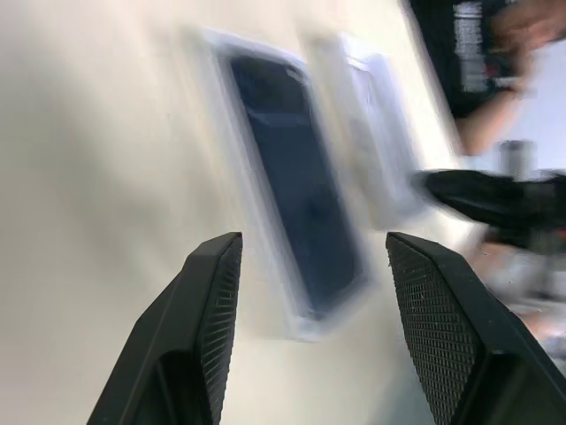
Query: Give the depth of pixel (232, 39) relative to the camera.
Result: 20.2 cm
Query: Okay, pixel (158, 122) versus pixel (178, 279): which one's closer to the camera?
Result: pixel (178, 279)
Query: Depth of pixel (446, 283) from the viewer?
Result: 6.9 cm
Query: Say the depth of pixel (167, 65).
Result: 16.9 cm
